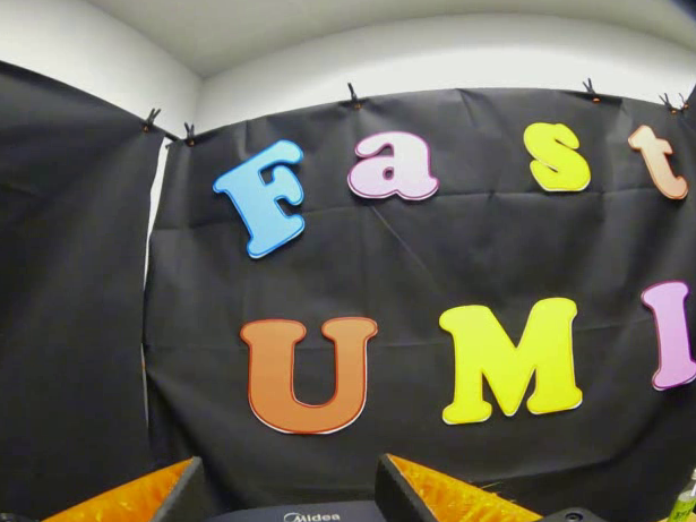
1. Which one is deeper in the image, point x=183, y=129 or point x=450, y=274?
point x=183, y=129
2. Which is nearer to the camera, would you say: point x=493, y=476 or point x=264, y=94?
point x=493, y=476
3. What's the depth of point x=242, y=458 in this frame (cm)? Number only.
63.4
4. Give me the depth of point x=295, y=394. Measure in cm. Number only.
68.3
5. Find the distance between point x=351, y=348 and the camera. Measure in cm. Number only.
71.2
